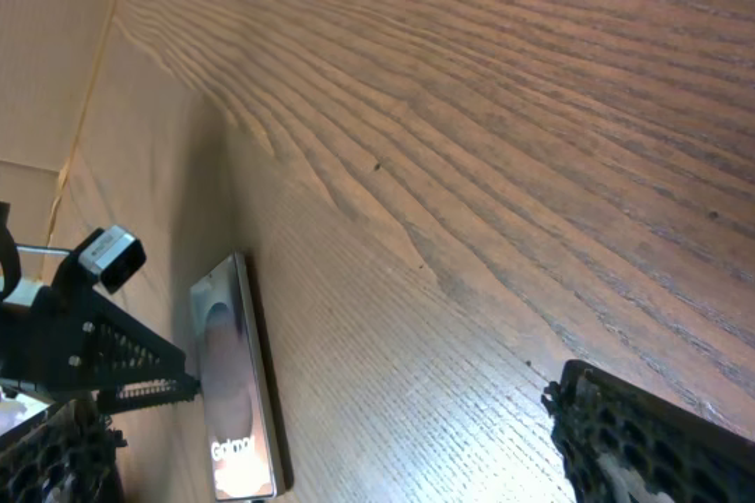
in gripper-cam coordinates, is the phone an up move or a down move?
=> Down
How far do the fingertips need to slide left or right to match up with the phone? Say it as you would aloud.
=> Left by four centimetres
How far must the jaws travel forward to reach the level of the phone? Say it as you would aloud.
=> Thirteen centimetres
